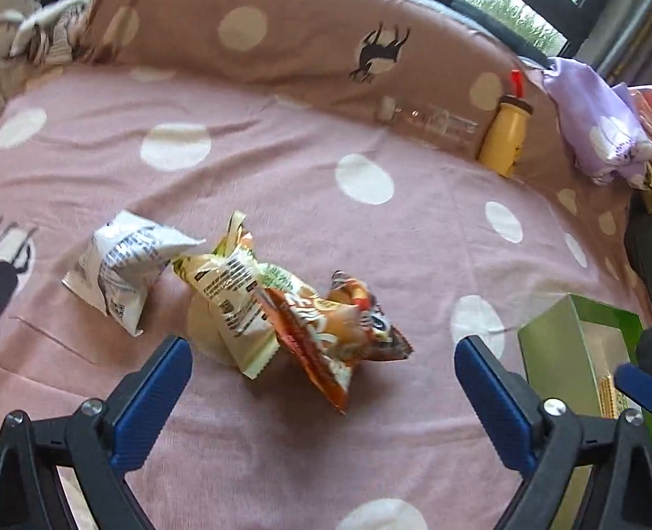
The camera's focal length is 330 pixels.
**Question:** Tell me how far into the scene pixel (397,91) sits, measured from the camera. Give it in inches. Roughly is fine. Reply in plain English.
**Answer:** Estimated at 17 inches.

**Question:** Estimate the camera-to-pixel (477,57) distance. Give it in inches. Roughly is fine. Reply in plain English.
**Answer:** Looks like 16 inches.

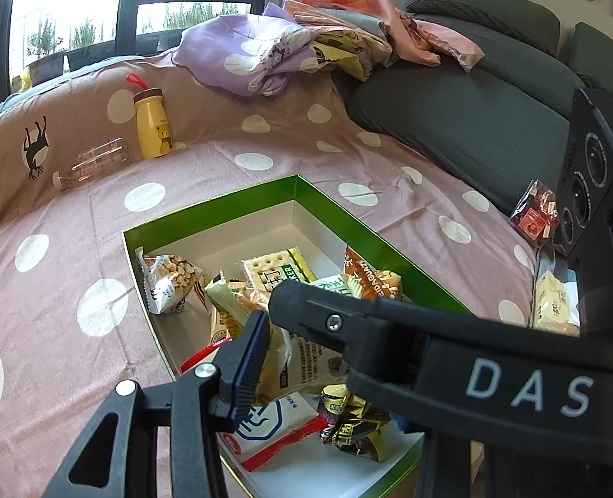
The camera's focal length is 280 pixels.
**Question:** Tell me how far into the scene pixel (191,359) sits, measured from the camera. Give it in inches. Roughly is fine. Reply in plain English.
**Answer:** Estimated at 7 inches.

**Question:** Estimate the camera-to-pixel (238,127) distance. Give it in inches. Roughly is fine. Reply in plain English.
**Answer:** Looks like 23 inches.

